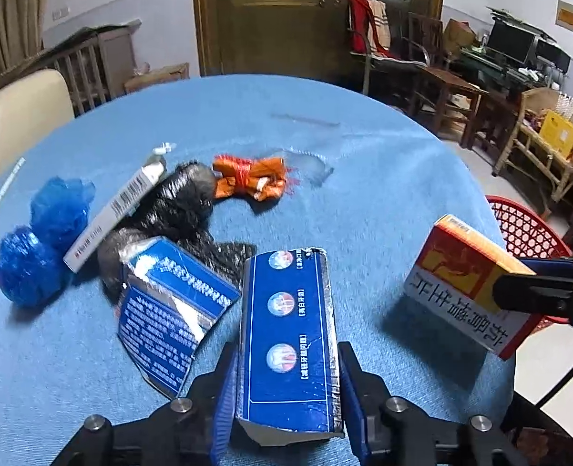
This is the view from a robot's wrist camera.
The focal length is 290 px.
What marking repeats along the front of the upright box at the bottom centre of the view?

A round, light-coloured emblem repeats in a column along it.

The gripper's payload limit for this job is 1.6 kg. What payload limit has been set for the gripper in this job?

1.6 kg

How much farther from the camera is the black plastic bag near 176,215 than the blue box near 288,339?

9.9 centimetres behind.

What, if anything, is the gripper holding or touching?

The gripper is holding a blue box between its black fingers.

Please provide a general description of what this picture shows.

A black gripper is positioned over a blue-covered table strewn with small boxes and crumpled wrappers, with chairs and a cluttered desk in the background.

